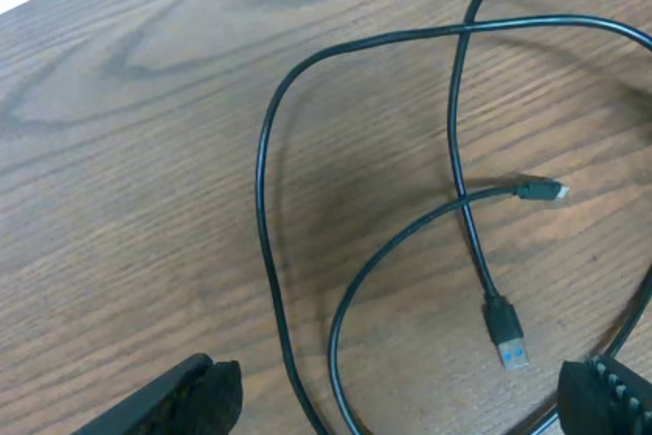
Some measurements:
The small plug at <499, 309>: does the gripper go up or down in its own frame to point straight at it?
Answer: Down
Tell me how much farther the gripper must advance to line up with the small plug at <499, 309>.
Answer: Approx. 13.5 cm
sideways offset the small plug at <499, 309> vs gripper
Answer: Right 5.0 cm
